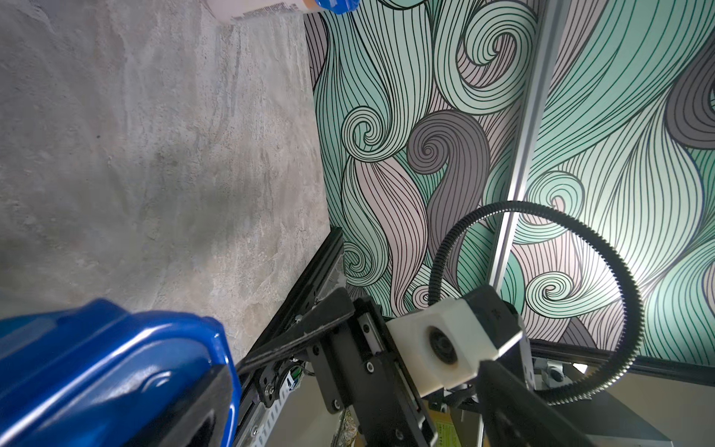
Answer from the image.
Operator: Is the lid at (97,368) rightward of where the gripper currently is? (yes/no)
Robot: no
